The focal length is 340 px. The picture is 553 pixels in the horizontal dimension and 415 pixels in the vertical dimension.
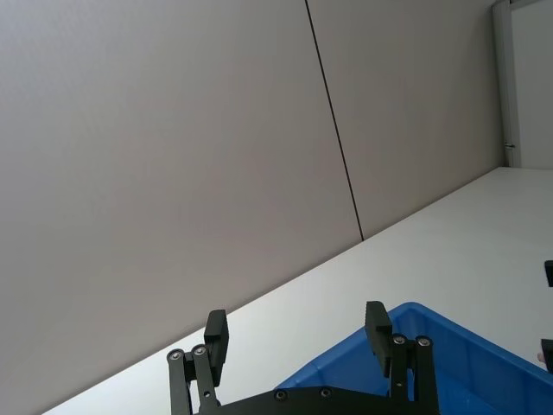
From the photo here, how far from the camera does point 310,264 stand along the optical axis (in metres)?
0.604

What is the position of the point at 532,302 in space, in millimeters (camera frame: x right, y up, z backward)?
(299, -117, -396)

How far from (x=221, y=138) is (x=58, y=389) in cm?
40.2

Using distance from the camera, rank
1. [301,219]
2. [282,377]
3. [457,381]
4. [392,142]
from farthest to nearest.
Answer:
[392,142] → [301,219] → [282,377] → [457,381]

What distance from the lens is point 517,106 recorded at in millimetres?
689

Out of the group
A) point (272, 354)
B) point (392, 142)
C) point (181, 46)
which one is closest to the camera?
point (272, 354)

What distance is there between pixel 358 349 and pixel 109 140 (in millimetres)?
384

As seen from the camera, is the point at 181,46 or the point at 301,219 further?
the point at 301,219

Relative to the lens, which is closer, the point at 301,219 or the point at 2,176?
the point at 2,176

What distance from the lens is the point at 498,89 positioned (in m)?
0.735

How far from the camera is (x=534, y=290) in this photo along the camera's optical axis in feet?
1.348

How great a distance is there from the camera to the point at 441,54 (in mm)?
657

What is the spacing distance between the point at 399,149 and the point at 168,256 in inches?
18.21

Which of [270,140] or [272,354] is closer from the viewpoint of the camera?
[272,354]

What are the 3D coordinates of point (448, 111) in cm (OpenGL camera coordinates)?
(34.8, 18.6, -69.0)

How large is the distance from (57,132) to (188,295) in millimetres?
280

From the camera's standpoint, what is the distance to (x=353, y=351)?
30.8 centimetres

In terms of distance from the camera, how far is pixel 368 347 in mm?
315

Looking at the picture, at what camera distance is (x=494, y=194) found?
0.668 m

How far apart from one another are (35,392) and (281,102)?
1.709 ft

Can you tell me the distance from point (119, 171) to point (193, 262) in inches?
6.50

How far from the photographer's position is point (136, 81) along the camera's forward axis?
0.443 metres

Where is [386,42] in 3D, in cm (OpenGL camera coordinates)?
(19.3, 28.4, -60.2)
